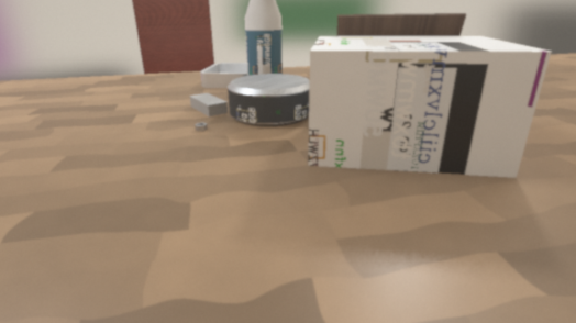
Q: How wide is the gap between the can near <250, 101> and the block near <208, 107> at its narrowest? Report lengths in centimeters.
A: 0.4cm
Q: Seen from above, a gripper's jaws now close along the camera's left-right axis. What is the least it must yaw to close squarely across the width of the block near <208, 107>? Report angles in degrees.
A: 36 deg
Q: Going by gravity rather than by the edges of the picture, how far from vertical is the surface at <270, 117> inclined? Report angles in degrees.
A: 0 deg
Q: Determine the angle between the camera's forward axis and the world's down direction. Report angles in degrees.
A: 65 deg
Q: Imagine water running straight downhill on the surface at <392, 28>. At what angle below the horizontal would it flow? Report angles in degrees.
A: 69 deg
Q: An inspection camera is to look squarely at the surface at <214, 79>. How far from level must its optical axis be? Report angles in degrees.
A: 2 deg
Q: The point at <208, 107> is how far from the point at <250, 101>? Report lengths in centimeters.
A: 5.9cm
